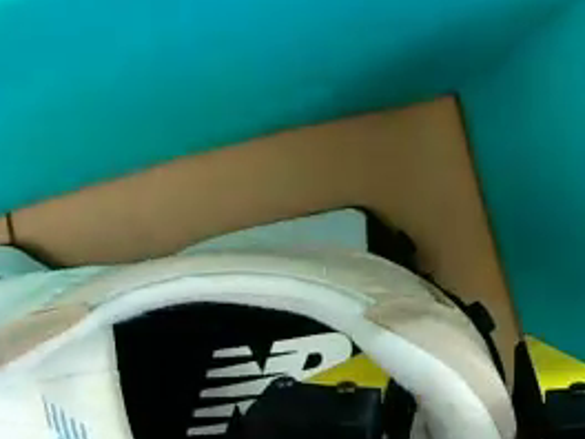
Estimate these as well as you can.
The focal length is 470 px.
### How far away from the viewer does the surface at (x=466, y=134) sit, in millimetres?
about 191 millimetres

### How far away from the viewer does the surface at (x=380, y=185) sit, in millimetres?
about 189 millimetres

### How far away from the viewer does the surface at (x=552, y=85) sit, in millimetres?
about 120 millimetres

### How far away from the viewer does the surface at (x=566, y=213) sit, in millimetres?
about 134 millimetres

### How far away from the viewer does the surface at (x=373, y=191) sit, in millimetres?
about 190 millimetres

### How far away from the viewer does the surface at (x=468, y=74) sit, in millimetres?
about 159 millimetres

